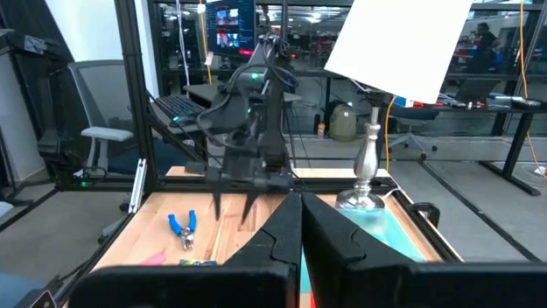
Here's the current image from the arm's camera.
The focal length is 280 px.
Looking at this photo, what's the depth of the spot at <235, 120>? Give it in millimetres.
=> 445
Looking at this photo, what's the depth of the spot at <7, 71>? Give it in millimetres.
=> 2303
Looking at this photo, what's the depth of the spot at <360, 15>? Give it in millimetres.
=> 570
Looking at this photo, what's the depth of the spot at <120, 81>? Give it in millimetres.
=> 1799
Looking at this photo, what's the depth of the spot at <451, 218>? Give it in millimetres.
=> 2002
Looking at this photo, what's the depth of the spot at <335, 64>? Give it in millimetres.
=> 577
